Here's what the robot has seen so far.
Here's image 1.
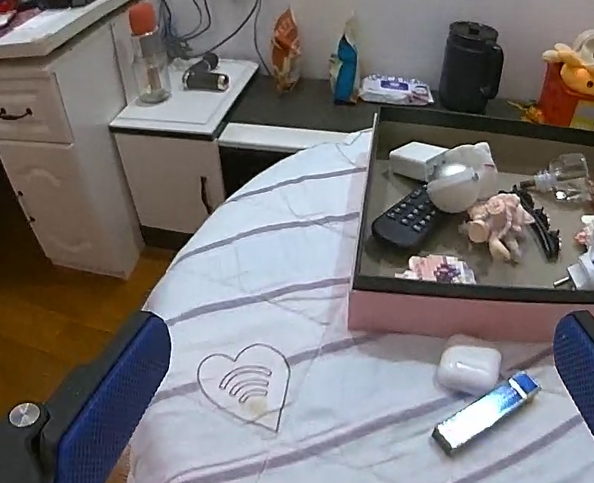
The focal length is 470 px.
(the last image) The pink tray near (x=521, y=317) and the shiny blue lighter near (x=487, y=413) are 7.3 cm apart.
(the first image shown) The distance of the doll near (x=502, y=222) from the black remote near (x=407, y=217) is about 8.1 cm.
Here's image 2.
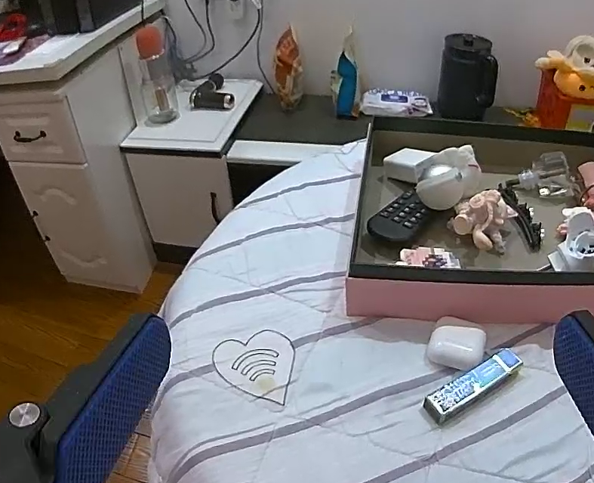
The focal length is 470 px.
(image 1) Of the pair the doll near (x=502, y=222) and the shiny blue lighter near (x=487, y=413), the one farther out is the doll.
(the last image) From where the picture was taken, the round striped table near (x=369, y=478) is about 27.3 cm away.
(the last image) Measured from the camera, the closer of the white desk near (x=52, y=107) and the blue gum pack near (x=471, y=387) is the blue gum pack.
